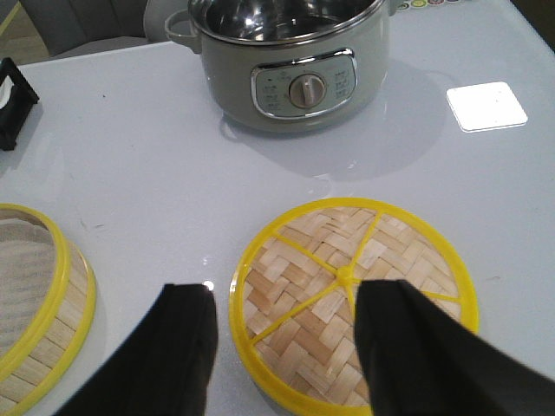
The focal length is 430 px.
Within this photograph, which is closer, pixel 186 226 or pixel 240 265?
pixel 240 265

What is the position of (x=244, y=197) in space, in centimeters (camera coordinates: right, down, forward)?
(-3.6, -0.1, 51.4)

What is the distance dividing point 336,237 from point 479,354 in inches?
13.59

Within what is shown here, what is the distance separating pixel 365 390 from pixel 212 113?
0.43 meters

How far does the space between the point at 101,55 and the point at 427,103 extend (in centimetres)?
57.2

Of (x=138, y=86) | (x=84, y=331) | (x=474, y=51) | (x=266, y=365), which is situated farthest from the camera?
(x=138, y=86)

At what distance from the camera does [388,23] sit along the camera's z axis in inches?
20.41

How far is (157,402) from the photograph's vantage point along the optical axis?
2.79 inches

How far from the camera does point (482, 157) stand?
0.50m

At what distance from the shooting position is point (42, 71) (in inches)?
30.24

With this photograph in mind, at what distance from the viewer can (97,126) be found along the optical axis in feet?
2.11

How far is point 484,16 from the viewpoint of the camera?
687 mm

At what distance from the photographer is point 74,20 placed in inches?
51.90

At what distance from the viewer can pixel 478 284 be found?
405 mm

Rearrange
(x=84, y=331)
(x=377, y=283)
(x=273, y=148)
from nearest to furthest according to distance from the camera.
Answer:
(x=377, y=283)
(x=84, y=331)
(x=273, y=148)

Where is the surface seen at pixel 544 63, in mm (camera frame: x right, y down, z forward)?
(371, -185, 594)

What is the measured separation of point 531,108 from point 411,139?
0.513ft

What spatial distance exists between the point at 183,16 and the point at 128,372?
0.56 metres

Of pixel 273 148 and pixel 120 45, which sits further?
pixel 120 45

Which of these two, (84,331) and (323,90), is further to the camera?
(323,90)

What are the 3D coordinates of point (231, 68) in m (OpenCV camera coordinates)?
(-0.049, -0.149, 0.495)

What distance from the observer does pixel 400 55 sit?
0.65m

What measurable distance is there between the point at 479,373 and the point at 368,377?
1.34 inches
